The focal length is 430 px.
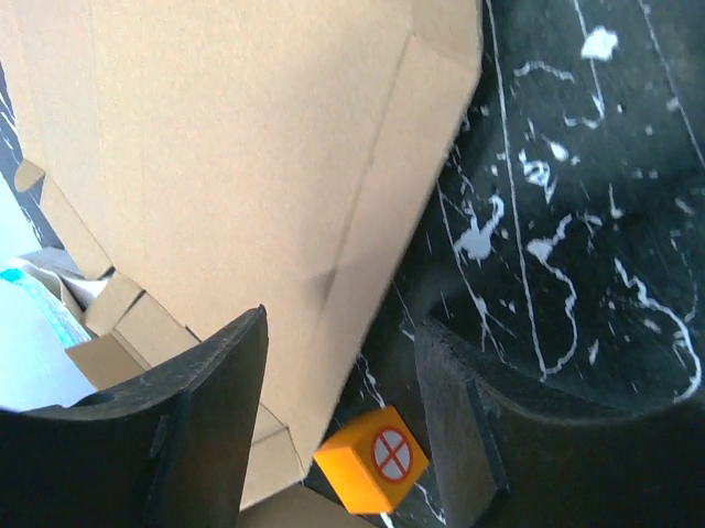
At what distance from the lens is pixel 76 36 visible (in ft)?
0.763

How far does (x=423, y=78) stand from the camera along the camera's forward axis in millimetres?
116

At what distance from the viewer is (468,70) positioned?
0.357 ft

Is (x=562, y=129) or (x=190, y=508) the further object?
(x=562, y=129)

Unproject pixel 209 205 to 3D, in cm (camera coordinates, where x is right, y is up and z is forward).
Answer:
(-6.5, 3.0, 20.7)

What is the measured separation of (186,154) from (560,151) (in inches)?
6.47

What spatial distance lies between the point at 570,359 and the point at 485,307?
0.089 ft

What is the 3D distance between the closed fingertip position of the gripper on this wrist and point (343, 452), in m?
0.054

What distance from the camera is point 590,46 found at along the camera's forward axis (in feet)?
0.301

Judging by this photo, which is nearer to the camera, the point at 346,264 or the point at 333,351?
the point at 346,264

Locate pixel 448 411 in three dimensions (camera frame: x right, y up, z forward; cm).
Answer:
(2.4, -3.3, 9.9)

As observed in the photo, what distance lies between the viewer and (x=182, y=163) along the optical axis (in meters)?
0.209

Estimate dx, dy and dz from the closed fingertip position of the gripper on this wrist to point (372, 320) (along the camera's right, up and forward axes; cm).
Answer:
(1.3, -0.2, 1.8)

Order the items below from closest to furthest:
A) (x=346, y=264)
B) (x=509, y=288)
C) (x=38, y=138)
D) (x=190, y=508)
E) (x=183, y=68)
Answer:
(x=190, y=508) → (x=509, y=288) → (x=346, y=264) → (x=183, y=68) → (x=38, y=138)

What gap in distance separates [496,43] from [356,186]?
0.196ft

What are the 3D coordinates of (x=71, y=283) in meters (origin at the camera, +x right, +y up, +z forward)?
(-0.191, -0.011, 0.299)

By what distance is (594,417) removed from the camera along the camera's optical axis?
0.061m

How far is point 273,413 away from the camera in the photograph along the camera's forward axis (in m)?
0.235

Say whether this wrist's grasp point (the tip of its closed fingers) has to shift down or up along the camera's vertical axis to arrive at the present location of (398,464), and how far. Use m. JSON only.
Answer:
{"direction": "down", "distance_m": 0.057}

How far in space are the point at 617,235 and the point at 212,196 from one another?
0.165 m

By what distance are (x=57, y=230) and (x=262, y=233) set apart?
237 mm

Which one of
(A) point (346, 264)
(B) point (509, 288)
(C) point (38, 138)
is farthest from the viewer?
(C) point (38, 138)

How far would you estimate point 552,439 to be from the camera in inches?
1.97

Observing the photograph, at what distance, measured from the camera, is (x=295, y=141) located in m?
0.157

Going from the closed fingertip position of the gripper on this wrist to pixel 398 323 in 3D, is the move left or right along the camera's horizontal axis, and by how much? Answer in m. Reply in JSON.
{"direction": "right", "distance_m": 0.021}

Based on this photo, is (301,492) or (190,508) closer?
(190,508)
